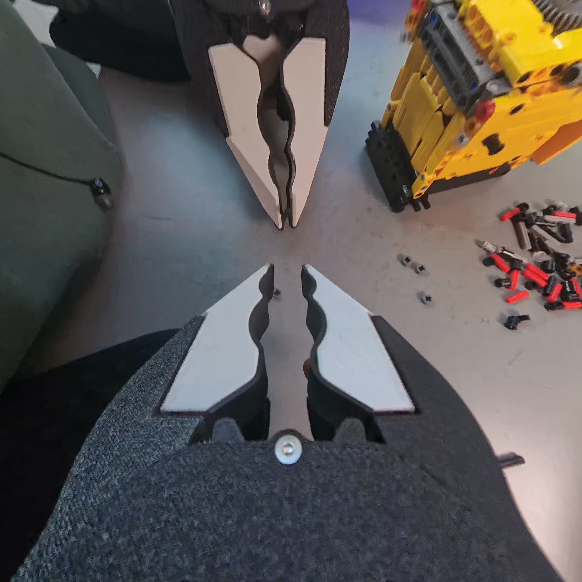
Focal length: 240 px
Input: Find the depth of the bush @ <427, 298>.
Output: Approximately 183 mm.
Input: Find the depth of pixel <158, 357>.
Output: Approximately 77 mm.
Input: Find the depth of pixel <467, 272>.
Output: Approximately 190 mm.
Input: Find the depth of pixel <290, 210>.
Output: Approximately 171 mm.
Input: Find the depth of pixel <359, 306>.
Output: Approximately 100 mm.
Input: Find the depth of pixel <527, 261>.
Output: Approximately 188 mm.
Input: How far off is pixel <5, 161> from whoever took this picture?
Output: Approximately 139 mm.
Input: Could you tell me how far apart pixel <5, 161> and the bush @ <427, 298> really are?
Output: Approximately 281 mm.
